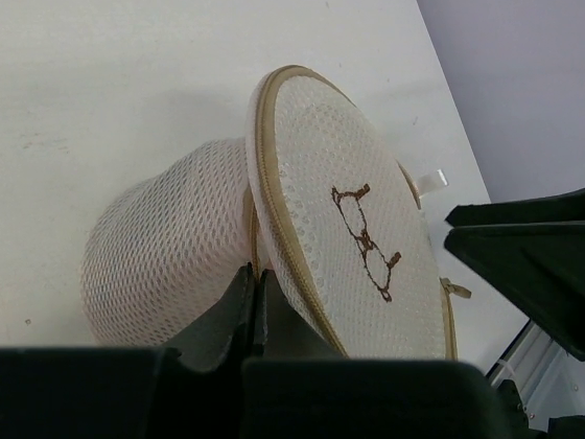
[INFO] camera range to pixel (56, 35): 0.279 metres
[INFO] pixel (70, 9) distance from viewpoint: 0.290 metres
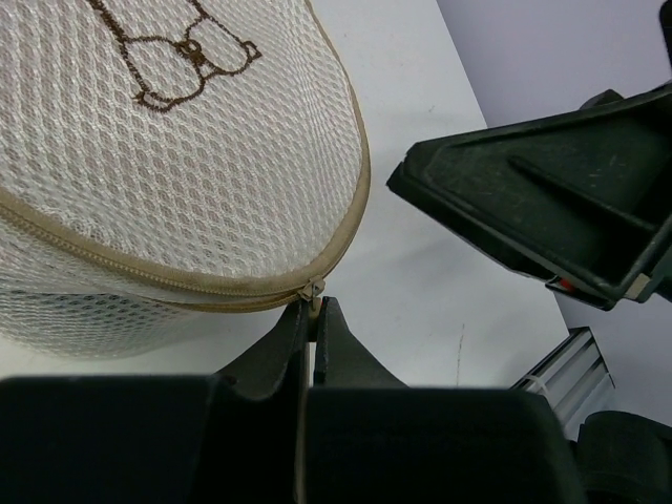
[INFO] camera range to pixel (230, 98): 0.132 metres
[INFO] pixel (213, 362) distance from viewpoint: 0.264 metres
